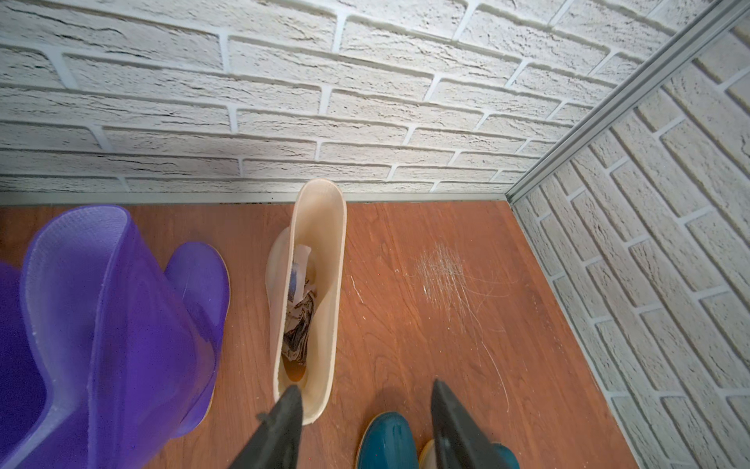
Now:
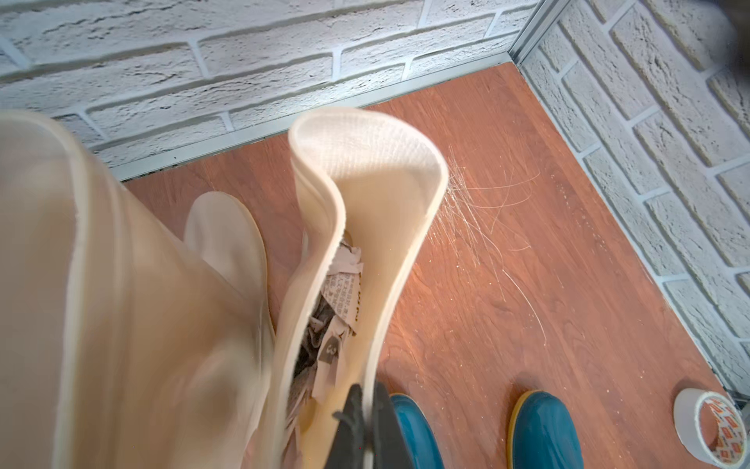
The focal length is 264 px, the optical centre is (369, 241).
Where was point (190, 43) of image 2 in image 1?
[319, 143]
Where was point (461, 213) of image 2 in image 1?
[457, 291]
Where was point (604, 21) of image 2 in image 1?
[567, 194]
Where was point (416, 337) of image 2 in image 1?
[409, 371]
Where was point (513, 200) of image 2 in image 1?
[496, 293]
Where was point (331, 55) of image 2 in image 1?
[389, 167]
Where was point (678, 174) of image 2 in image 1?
[615, 307]
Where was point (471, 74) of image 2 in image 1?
[477, 200]
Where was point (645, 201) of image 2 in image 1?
[595, 323]
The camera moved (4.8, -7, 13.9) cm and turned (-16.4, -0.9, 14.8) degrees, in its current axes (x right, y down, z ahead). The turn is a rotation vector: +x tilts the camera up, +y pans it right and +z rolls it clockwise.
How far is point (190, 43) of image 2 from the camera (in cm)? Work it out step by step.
Same point in image 1: (319, 143)
Lens distortion: small, but non-square pixels can throw off triangulation
Depth by eye ≈ 27.7 cm
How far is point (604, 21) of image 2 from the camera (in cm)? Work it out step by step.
Same point in image 1: (567, 194)
Lens distortion: small, but non-square pixels can throw off triangulation
Depth by eye ≈ 42.5 cm
